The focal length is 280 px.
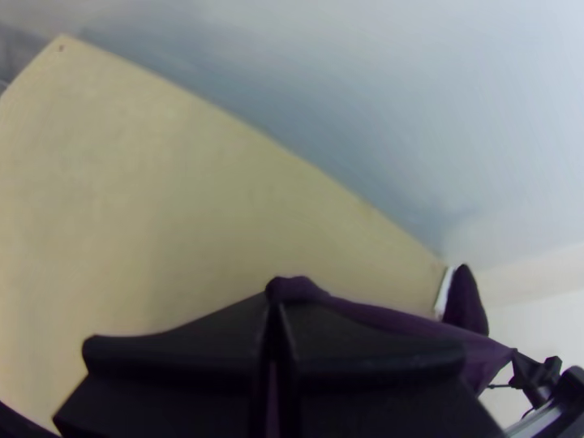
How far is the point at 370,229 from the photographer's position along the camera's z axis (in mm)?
507

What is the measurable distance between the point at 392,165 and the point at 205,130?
1.393ft

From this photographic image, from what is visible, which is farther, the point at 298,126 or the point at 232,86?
the point at 298,126

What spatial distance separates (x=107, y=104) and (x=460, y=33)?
50.3cm

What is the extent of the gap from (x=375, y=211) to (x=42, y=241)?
0.536 m

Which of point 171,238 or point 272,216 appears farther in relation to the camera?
point 272,216

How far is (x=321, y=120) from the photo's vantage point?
1.713 feet

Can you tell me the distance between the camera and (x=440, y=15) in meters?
0.285

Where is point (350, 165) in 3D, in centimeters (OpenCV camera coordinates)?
(13.5, -12.3, 62.3)

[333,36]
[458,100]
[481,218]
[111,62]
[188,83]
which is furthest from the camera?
[481,218]

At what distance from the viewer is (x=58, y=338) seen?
173 millimetres

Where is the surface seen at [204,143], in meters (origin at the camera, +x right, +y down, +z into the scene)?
(-0.111, -0.098, 0.338)

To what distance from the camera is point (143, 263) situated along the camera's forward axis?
252 mm

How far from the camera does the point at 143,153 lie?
28.2 cm

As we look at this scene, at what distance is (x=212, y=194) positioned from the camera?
1.067ft

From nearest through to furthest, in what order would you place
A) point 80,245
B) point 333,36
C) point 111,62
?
point 80,245
point 111,62
point 333,36

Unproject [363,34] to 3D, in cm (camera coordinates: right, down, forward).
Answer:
(11.4, -28.1, 35.0)

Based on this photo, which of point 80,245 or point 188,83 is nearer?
point 80,245

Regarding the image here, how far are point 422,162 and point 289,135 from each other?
0.298m

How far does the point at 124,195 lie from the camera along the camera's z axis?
25.7 centimetres

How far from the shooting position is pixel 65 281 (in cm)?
19.5

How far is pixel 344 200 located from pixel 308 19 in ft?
1.006

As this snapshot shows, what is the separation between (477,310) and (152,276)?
0.741 meters
